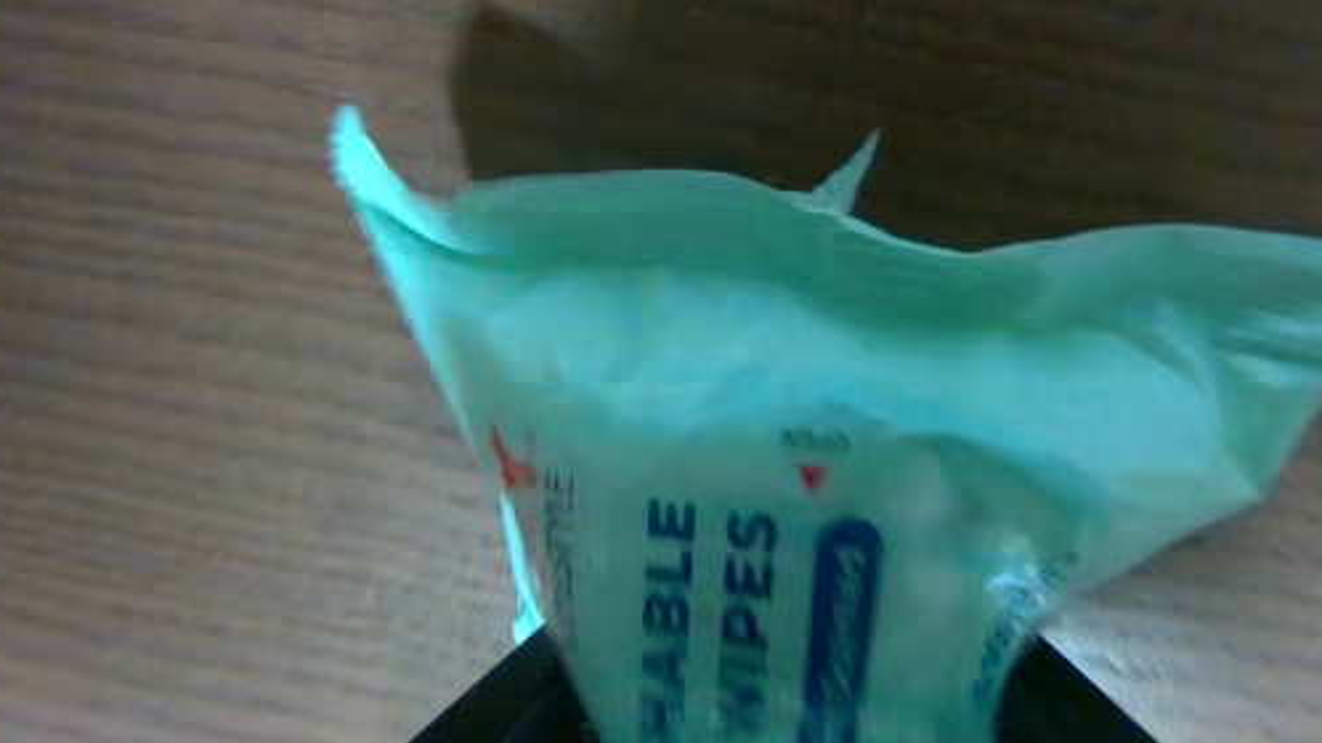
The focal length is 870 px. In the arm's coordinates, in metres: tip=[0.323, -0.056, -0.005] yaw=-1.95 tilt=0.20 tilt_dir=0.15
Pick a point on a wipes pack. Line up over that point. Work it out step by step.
Wipes pack: pixel (962, 388)
Where the gripper would land: (767, 656)
Gap right in the picture ≈ 0.018 m
Gap up in the picture ≈ 0.033 m
Picture right, in the arm's axes = (cos(yaw), sin(yaw)) = (cos(-1.95), sin(-1.95)) = (-0.370, -0.929)
Picture up, in the arm's axes = (-sin(yaw), cos(yaw)) = (0.929, -0.370)
Move = gap right × picture right + gap up × picture up = 0.018 × (-0.370, -0.929) + 0.033 × (0.929, -0.370) = (0.024, -0.029) m
Goal = tip + move = (0.323, -0.056) + (0.024, -0.029) = (0.347, -0.085) m
Distance to move = √(0.024² + (-0.029)²) = 0.038 m
Lined up already (within 0.02 m)? 0.038 ≥ 0.02, so no
